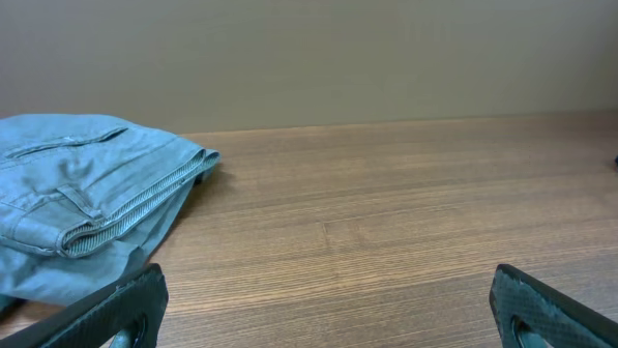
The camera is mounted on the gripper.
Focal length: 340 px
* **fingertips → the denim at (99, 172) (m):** 0.344
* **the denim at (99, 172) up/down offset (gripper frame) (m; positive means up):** -0.087
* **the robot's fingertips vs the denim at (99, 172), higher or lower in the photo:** lower
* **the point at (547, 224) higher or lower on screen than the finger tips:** higher
